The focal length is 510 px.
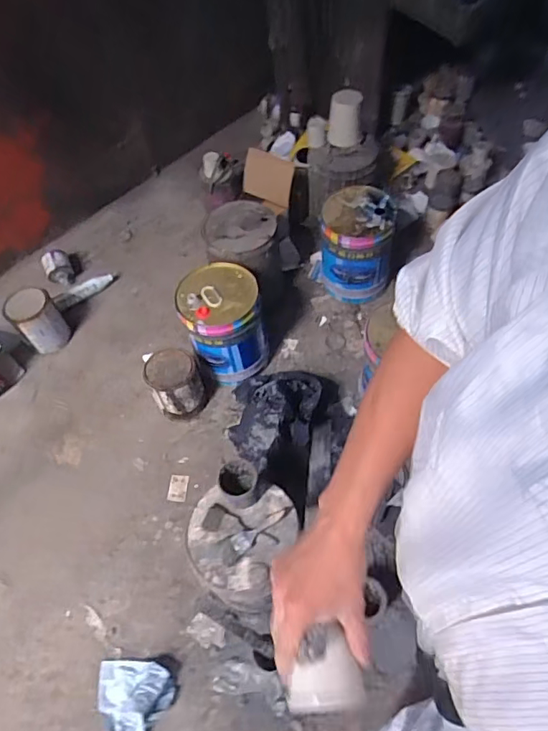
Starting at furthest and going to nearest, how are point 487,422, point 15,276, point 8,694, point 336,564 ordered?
point 15,276
point 8,694
point 336,564
point 487,422

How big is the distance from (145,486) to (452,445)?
1.366 m

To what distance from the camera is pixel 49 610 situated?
1399 millimetres

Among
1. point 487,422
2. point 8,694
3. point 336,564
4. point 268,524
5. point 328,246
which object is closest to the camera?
point 487,422

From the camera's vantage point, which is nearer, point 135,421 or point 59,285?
point 135,421

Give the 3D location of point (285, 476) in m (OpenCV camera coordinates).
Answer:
(0.032, 0.307, 1.413)

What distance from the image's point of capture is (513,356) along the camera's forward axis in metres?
0.282

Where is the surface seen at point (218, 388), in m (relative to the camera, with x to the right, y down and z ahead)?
(-0.186, 0.077, 1.738)

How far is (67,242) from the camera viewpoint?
6.835ft

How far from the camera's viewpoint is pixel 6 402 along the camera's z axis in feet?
5.627

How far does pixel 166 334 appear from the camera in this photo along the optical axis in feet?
6.109

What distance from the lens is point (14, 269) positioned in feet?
6.508

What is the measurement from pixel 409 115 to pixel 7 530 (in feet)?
7.430

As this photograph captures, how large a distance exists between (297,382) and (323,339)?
0.305 metres

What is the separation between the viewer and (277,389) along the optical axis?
151.0 cm

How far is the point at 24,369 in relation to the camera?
1.842m

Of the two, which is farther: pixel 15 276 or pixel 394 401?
pixel 15 276

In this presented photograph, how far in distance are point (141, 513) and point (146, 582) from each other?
0.639 feet

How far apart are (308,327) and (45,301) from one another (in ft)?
2.966

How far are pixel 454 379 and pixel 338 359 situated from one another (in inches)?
57.61

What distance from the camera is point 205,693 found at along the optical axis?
50.10 inches

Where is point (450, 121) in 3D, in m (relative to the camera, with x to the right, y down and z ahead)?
(0.757, -1.043, 2.159)

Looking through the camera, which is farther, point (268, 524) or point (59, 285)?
point (59, 285)
